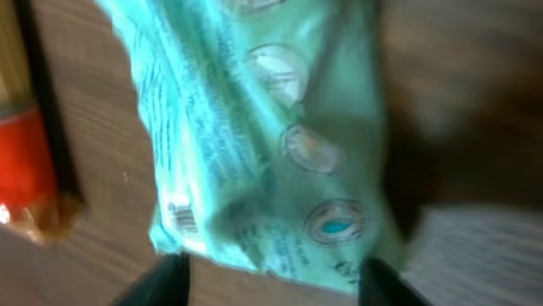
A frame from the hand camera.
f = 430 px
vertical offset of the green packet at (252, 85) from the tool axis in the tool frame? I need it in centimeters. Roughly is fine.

4 centimeters up

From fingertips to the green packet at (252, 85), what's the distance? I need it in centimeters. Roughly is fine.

around 4 centimeters

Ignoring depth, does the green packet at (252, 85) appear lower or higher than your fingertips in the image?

higher

